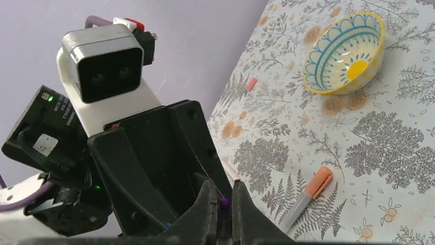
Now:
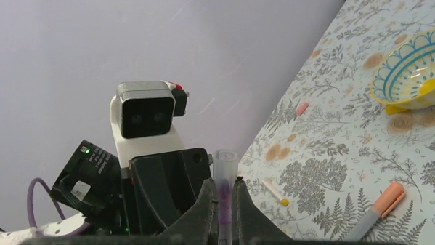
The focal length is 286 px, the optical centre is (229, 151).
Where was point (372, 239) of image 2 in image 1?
[306, 217]
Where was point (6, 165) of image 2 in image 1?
out of view
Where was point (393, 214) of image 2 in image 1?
[322, 195]
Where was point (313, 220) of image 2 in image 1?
[262, 199]
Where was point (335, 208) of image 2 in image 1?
[279, 188]
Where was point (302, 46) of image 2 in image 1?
[250, 13]
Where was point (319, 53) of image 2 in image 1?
[265, 21]
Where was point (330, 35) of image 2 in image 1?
[275, 0]
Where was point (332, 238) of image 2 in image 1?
[276, 216]
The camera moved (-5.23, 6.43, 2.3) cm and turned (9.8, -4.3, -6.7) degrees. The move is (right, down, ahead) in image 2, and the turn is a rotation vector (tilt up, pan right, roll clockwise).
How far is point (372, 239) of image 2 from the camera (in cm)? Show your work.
Same point in image 1: (306, 217)
Lens distortion: small
Corrected for the turn = (306, 217) rotated by (-9.8, 4.3, 6.7) degrees = (323, 284)
Disparity in x = 323 - 372 = -49 px
Pixels from centre = 323 - 229 = 94 px
Depth = (focal length × move right - pixels from centre × move ahead) / disparity = (286 × (-5.23) - 94 × 2.3) / (-49) = (-1495.78 - 216.2) / (-49) = -1711.98 / (-49) = 34.9 cm
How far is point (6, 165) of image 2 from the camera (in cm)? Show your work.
Same point in image 1: out of view, so can't triangulate
Estimated depth ≈ 60.2 cm
